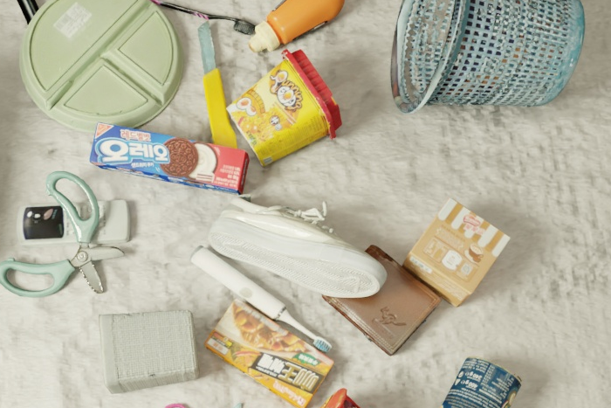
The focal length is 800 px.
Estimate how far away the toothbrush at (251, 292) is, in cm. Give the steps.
Edge pixels: (194, 252), (329, 350)
True size parallel to the image plane ≈ 21.8 cm
Size in the image = √((329 - 194)² + (350 - 252)²) = 167 px
Depth = focal length × true size / size in the image = 800 × 21.8 / 167 = 104.4 cm
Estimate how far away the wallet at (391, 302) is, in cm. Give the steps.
Edge pixels: (365, 249), (433, 310)
True size parallel to the image plane ≈ 11.9 cm
Size in the image = √((433 - 365)² + (310 - 249)²) = 91 px
Depth = focal length × true size / size in the image = 800 × 11.9 / 91 = 104.6 cm
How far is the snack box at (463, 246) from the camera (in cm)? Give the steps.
Edge pixels: (482, 217), (432, 288)
True size parallel to the image plane ≈ 11.2 cm
Size in the image = √((482 - 432)² + (288 - 217)²) = 87 px
Depth = focal length × true size / size in the image = 800 × 11.2 / 87 = 103.0 cm
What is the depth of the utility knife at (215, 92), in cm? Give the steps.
Edge pixels: (205, 22), (225, 146)
True size parallel to the image plane ≈ 17.7 cm
Size in the image = √((225 - 205)² + (146 - 22)²) = 126 px
Depth = focal length × true size / size in the image = 800 × 17.7 / 126 = 112.4 cm
